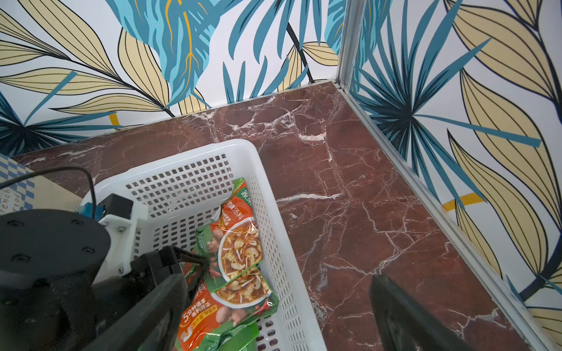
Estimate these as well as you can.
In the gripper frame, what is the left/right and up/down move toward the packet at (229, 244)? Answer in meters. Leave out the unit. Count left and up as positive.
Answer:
+0.074, -0.139
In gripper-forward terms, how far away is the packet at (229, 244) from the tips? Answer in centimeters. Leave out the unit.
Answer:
16.2
